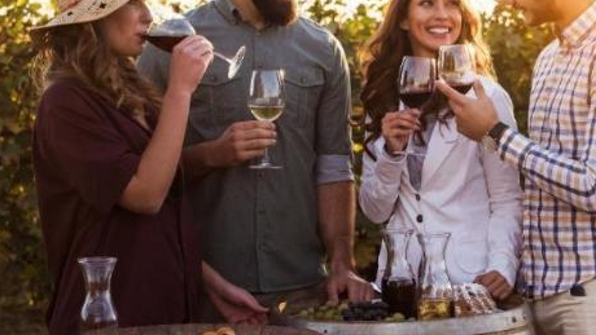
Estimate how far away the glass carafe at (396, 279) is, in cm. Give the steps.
Edge pixels: (405, 230), (405, 318)
Physical size ≈ 25.3 cm
Size in the image = 318 - 230 = 88 px
Focal length ≈ 1180 px
Distance from the camera = focal length · physical size / size in the image = 1180 · 25.3 / 88 = 339.2 cm
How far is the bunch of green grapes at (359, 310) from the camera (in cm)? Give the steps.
Edge pixels: (296, 314), (400, 313)
Physical size ≈ 28.5 cm
Size in the image = √((400 - 296)² + (314 - 313)²) = 104 px
Distance from the camera = focal length · physical size / size in the image = 1180 · 28.5 / 104 = 323.4 cm
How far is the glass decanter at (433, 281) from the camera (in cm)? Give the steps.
Edge pixels: (435, 232), (435, 319)
Physical size ≈ 24.3 cm
Size in the image = 319 - 232 = 87 px
Distance from the camera = focal length · physical size / size in the image = 1180 · 24.3 / 87 = 329.6 cm
